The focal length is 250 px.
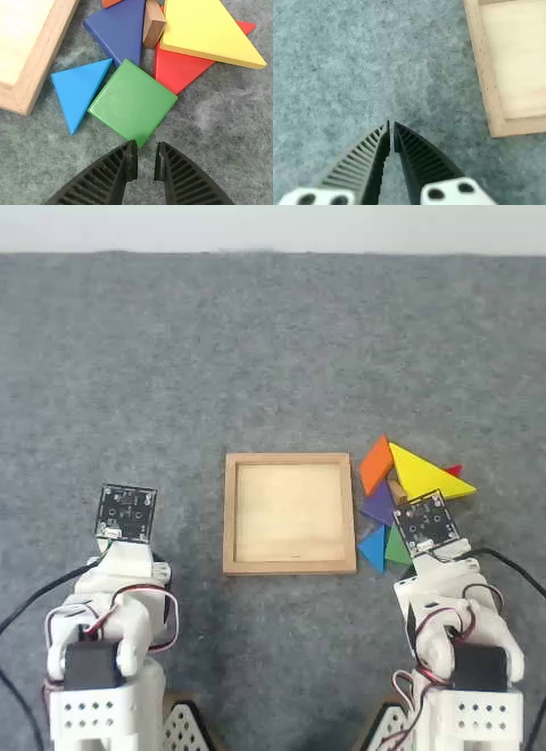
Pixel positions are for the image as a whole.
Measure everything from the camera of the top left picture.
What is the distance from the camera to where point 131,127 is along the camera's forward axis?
13.2 centimetres

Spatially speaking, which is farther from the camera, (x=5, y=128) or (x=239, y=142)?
(x=239, y=142)

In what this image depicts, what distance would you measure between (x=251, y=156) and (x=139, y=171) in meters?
0.07

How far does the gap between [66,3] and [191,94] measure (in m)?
0.09

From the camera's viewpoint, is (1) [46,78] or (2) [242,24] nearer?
(1) [46,78]

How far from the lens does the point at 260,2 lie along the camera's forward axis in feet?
0.59

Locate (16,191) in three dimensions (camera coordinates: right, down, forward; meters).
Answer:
(-0.059, 0.044, 0.128)

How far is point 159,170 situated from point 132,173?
0.01 meters

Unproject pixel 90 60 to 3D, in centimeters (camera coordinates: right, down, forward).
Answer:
(-2.6, -2.4, 14.7)

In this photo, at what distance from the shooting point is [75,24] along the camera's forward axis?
0.490ft

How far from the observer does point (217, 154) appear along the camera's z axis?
0.502 feet

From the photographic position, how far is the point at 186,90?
15.6cm

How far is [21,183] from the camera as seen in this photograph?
12.9cm

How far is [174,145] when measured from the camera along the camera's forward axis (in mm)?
149

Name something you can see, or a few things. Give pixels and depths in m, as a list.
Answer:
- yellow triangle (202, 20): 0.152 m
- red triangle (181, 67): 0.150 m
- green square (132, 101): 0.133 m
- light blue triangle (81, 87): 0.134 m

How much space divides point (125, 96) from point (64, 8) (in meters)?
0.06

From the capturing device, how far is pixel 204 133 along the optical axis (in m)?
0.15
